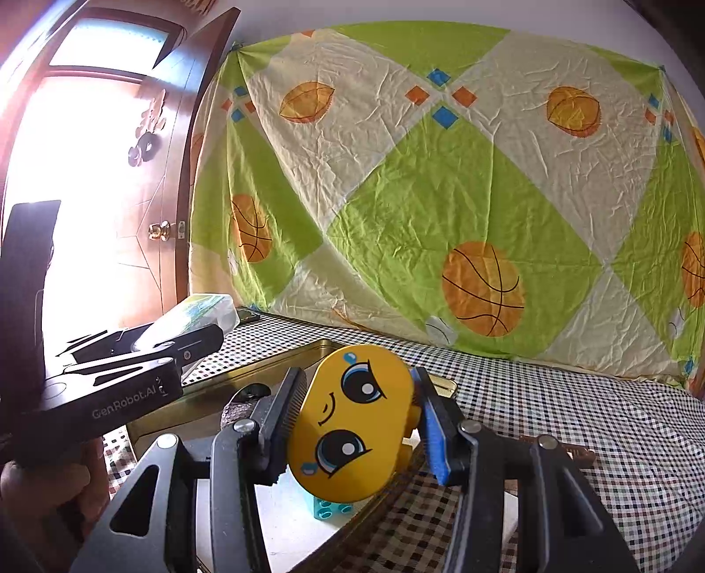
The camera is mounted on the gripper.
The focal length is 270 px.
Depth reading at the point at (347, 273)?
Answer:
About 21.2 inches.
Tell me the distance from the viewpoint to the point at (193, 130).
Answer:
About 22.7 inches.
What's the camera's distance to the point at (228, 455)?
Answer:
About 2.4 inches.
I'd like the distance from the camera to the point at (517, 186).
Answer:
About 14.4 inches.
Tell me: the point at (425, 351) or the point at (146, 430), which is nearer the camera?
Answer:
The point at (146, 430).
the depth at the point at (363, 276)?
Answer:
About 20.5 inches.
Find the real distance, not the image one, between the point at (228, 455) and the point at (146, 430).
Answer:
About 8.7 inches.
